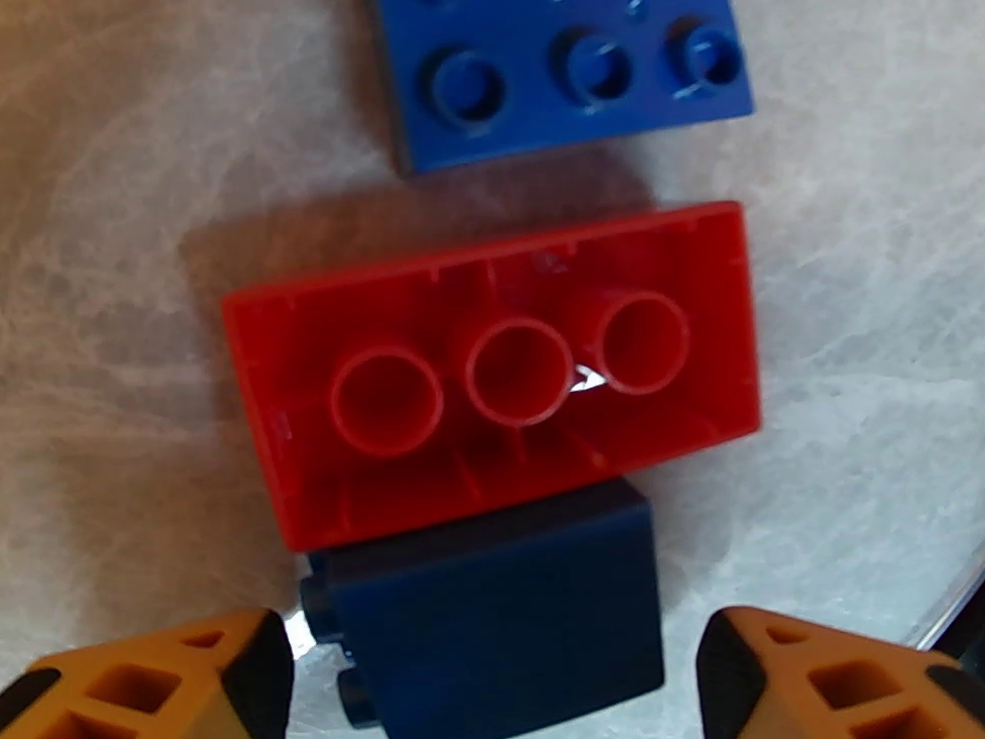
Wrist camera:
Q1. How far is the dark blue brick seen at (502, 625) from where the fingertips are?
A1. 0.9 in

